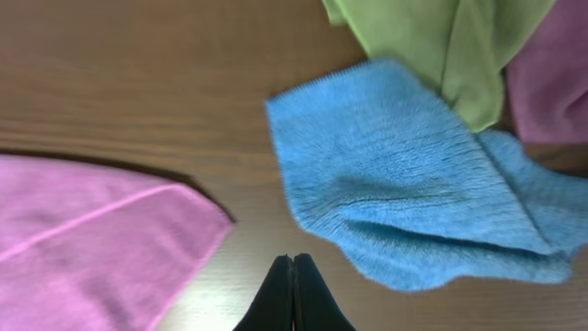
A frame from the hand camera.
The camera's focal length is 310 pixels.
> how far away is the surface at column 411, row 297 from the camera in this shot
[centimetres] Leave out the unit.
29.2
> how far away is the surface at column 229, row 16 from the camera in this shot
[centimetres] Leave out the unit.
29.7
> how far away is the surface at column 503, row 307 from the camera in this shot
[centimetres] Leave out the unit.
28.8
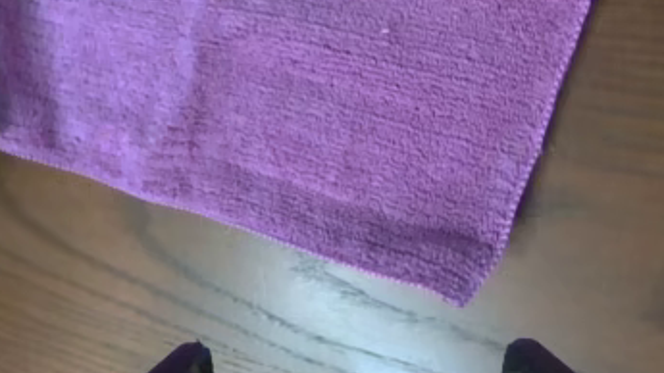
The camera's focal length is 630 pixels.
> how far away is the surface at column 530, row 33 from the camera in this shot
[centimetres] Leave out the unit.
22.3
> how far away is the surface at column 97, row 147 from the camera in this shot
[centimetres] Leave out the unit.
29.7
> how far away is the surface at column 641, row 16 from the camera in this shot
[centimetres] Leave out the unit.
20.8
